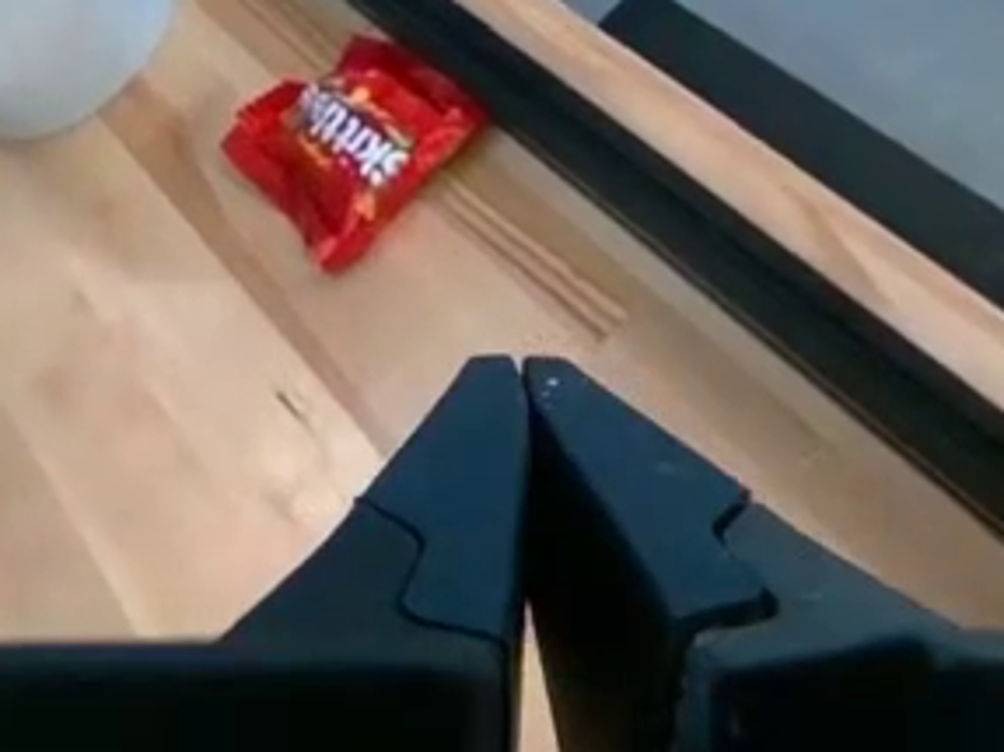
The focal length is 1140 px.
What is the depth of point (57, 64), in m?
0.41
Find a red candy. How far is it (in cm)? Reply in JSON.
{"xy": [344, 141], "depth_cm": 36.3}
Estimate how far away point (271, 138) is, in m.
0.38
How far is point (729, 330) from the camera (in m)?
0.30
